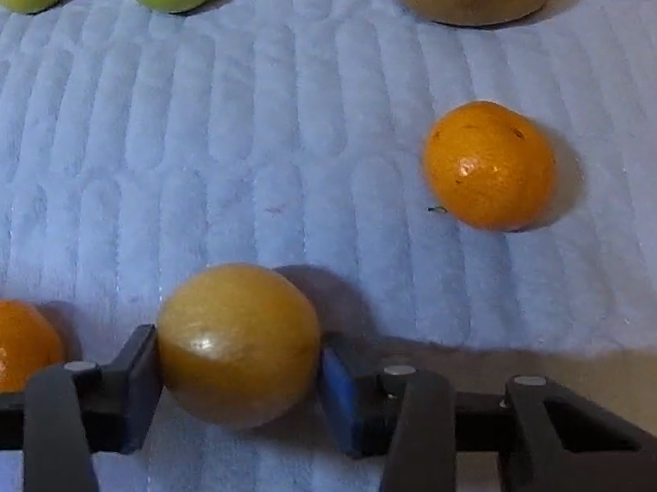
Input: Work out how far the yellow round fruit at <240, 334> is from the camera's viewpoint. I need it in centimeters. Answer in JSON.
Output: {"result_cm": 11.8}
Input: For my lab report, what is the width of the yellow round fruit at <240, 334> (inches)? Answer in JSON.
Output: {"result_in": 1.4}
